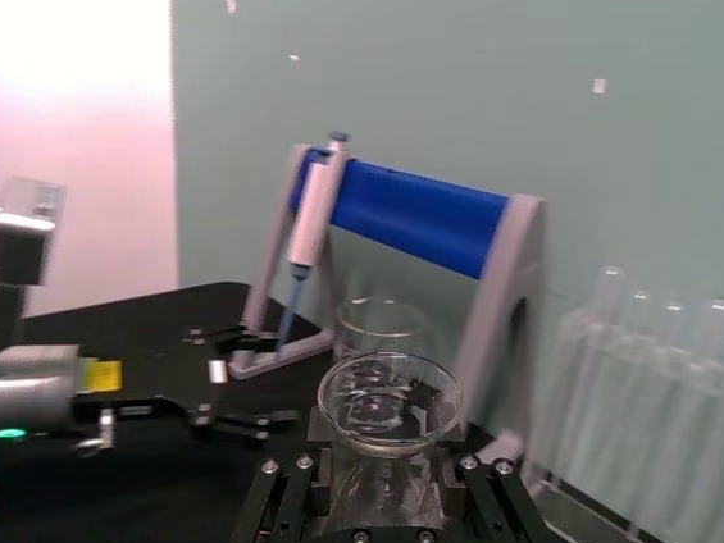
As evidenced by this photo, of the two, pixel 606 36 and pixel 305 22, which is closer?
pixel 606 36

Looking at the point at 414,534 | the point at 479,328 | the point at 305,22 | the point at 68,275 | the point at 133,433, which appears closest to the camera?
the point at 414,534

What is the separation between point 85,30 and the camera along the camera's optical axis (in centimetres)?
84.9

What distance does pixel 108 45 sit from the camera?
0.88 m

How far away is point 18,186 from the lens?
0.24 meters

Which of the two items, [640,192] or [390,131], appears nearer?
[640,192]

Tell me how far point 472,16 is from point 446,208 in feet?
0.67

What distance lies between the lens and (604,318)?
0.39 metres

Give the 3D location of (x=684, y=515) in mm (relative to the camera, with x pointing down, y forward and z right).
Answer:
(201, 415, 265)

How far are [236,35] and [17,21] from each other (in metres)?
0.35

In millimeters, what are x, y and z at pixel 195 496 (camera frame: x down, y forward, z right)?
(189, 423, -140)

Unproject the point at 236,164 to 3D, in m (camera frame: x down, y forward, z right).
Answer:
(-0.181, 0.848, -0.212)

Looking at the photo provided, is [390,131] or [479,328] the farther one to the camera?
[390,131]

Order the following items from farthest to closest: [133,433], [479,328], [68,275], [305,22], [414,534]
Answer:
[68,275], [305,22], [133,433], [479,328], [414,534]

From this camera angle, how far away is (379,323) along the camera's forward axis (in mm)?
565

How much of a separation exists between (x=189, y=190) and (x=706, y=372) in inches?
35.70

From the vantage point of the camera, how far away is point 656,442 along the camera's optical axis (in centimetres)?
42.2

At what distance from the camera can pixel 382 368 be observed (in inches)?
6.59

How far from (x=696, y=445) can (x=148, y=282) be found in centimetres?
100.3

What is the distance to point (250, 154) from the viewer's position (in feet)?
2.67

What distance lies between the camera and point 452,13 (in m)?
0.49

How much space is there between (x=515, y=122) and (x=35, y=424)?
0.45 m

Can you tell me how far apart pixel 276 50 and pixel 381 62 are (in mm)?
216
